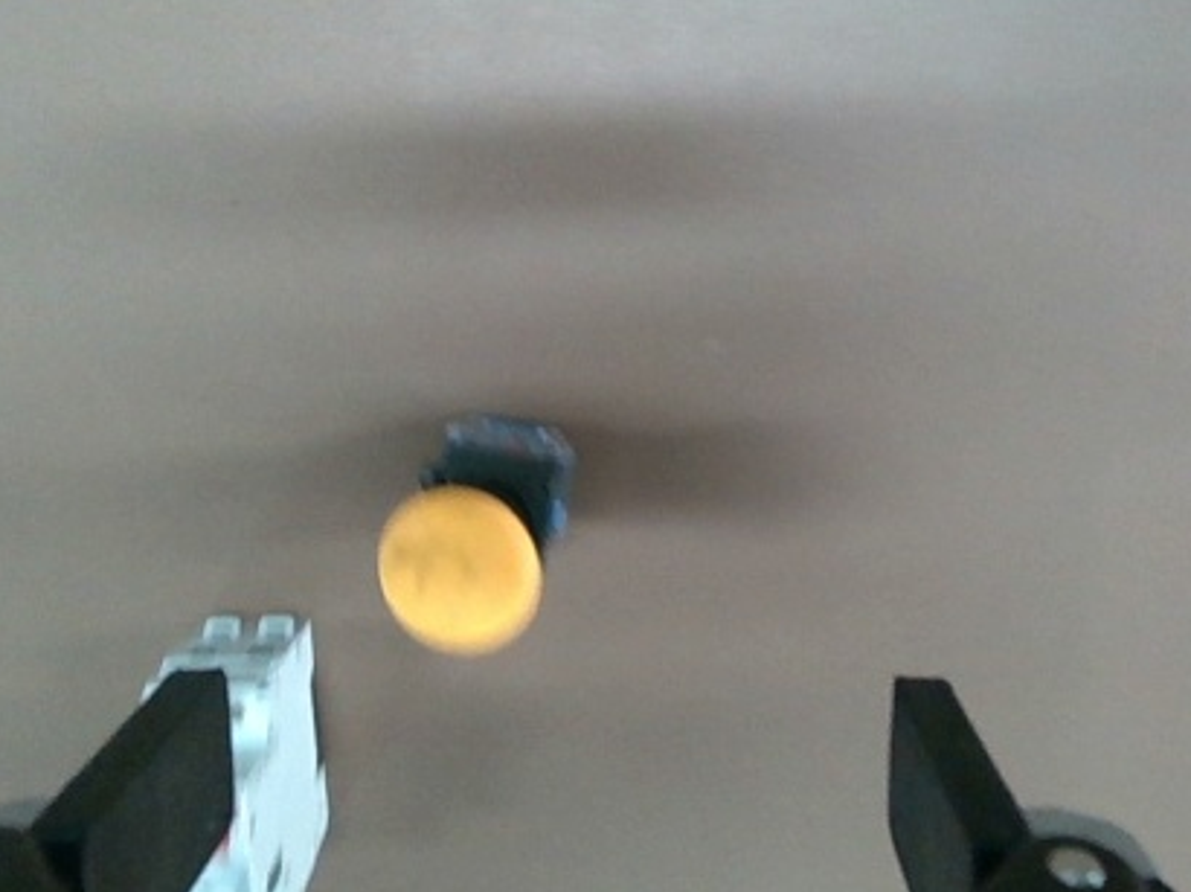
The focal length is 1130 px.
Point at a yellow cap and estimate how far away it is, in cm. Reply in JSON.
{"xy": [460, 568], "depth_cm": 26.7}
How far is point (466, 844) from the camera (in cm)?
36.9
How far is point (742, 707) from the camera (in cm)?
36.0
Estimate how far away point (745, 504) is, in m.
0.35
